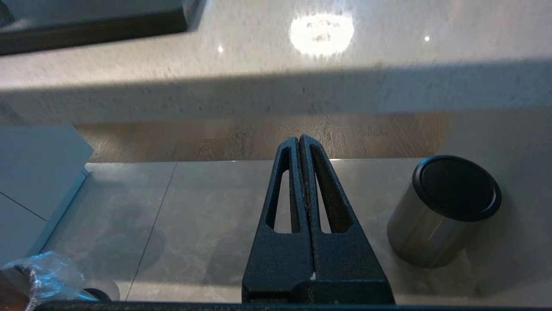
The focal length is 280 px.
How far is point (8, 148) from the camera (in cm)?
82.1
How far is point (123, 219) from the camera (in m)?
1.021
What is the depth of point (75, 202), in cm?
108.1
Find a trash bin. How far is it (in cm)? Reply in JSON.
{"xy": [451, 199], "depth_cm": 64.5}
